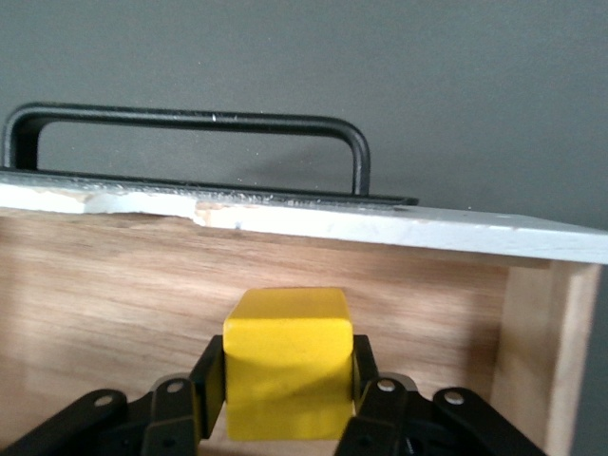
Compute the norm of the vector from pixel [283, 101] to the block located at [288, 361]. In cm, please. Round it. Don't use digits. Twenty-one centimetres
Of pixel [419, 106] and the block located at [288, 361], which one is farther from the camera? Pixel [419, 106]
farther from camera: pixel [25, 235] or pixel [378, 64]? Pixel [378, 64]
Relative to the camera, is pixel [283, 101] farther off than pixel [405, 326]? Yes
How far from pixel [25, 235] is pixel [149, 326] in cm? Round it. Don't use digits. Nine centimetres
For this photo, is pixel [292, 299] or pixel [149, 326] closer to the camera? Pixel [292, 299]
How far are pixel [405, 326] and pixel [419, 106] from each other in cm? Round it. Don't use digits. Seventeen centimetres
